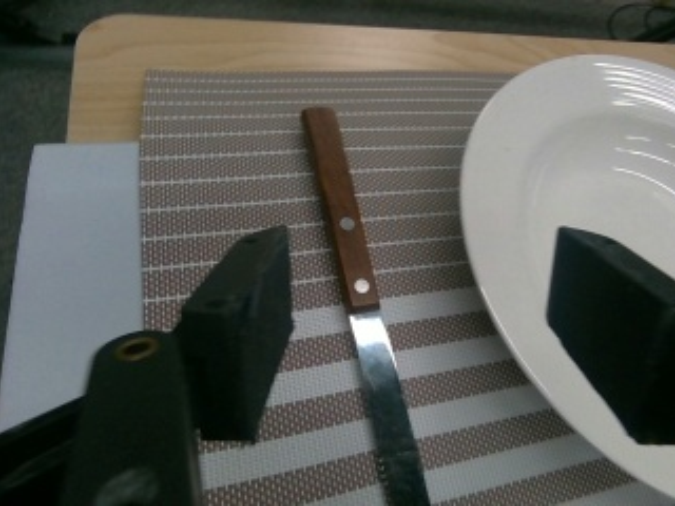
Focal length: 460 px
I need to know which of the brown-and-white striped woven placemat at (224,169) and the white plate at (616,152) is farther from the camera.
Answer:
the white plate
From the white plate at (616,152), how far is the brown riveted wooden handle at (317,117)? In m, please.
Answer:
0.156 meters
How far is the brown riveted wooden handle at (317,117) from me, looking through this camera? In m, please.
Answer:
0.209 meters
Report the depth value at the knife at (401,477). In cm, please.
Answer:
16.4 centimeters
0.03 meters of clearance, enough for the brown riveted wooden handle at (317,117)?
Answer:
yes
